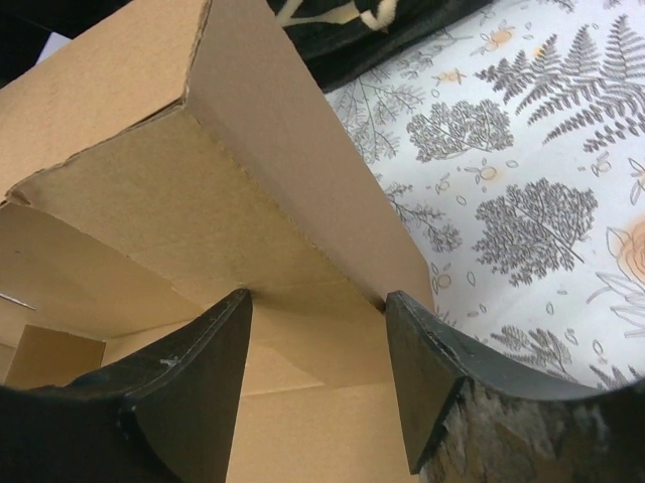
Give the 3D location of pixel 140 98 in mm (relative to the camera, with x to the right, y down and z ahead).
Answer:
(-38, -30, 90)

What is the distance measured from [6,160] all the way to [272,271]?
7.7cm

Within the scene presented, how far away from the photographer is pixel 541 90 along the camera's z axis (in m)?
0.268

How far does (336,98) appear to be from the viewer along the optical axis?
1.204 ft

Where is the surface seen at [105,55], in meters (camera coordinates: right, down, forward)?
(-0.055, -0.047, 0.109)

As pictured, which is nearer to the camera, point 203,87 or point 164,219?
point 203,87

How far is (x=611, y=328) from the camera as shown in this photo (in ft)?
0.606

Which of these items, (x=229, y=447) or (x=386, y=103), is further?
(x=386, y=103)

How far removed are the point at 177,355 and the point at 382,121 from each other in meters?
0.271

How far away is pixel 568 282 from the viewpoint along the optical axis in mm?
203

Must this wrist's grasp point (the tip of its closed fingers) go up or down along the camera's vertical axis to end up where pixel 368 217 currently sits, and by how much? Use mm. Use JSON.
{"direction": "up", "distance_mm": 29}

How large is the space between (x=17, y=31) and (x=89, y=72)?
0.139m

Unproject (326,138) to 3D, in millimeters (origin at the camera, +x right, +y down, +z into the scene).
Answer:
(1, -34, 144)

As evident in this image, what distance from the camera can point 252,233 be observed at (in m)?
0.114

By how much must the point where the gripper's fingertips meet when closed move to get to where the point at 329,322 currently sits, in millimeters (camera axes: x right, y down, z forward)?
(4, 9, 6)

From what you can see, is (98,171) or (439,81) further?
(439,81)

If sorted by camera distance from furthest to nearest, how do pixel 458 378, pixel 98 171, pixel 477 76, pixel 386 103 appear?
pixel 386 103 > pixel 477 76 > pixel 98 171 > pixel 458 378

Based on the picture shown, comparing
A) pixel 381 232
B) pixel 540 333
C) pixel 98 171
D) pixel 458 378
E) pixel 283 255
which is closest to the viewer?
pixel 458 378

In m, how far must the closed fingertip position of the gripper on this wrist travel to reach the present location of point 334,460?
0.097

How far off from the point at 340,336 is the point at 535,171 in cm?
15.5

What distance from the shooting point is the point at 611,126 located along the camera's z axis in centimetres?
23.3

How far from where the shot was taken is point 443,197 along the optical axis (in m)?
0.262

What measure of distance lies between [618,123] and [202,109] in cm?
23.6

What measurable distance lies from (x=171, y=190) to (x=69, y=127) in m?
0.029

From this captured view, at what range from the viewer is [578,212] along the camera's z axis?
218 millimetres

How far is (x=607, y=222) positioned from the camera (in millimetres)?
209

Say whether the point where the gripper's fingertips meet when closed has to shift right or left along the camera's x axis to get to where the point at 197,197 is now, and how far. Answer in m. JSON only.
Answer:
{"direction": "left", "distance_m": 0.028}
